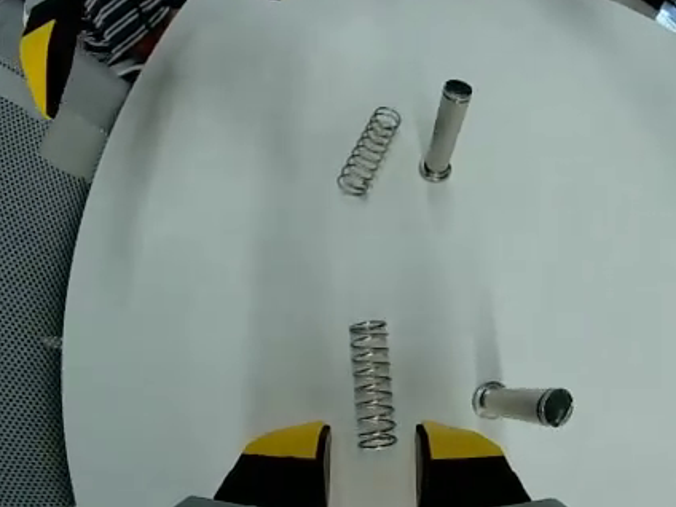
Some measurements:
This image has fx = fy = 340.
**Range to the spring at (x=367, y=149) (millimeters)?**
174 millimetres

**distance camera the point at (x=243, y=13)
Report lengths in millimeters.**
255 millimetres

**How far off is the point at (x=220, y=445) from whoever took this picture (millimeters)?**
125 millimetres

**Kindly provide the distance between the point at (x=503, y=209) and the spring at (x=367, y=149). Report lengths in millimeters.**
77 millimetres

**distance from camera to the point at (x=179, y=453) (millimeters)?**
124 millimetres

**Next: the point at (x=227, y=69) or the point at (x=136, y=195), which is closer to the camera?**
The point at (x=136, y=195)

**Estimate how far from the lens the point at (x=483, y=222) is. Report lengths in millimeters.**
153 millimetres

